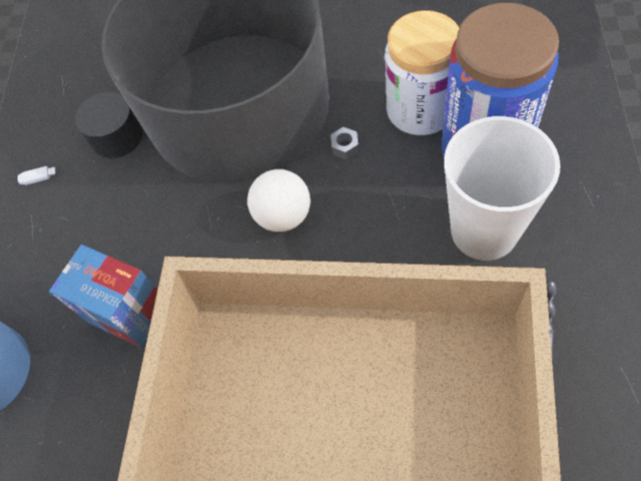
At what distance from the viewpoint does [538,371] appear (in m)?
0.459

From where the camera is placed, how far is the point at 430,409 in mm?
526

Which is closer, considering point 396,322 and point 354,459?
point 354,459

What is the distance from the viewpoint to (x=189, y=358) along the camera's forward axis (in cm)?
56.6

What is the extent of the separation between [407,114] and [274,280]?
0.214 metres

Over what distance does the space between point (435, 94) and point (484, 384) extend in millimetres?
258

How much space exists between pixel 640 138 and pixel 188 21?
1339 mm

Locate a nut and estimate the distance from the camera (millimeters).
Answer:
(341,137), 651 millimeters

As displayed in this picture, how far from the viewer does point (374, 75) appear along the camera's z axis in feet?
2.266

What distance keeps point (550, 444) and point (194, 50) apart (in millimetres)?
542

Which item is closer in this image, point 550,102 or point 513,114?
point 513,114

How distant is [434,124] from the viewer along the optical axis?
2.068 ft

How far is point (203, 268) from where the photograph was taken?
1.723 ft

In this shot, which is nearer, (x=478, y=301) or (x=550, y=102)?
(x=478, y=301)

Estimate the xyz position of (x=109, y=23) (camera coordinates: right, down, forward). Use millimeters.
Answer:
(-195, -200, 607)

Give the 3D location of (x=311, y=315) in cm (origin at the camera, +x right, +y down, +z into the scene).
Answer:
(-0.7, 6.6, 57.4)

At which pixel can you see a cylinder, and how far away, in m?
[109, 124], 0.649 m

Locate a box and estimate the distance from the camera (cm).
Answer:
(107, 295), 52.4 cm

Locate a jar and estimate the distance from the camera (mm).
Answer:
[419,71], 566 mm

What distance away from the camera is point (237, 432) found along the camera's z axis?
535mm

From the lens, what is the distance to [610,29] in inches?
71.14
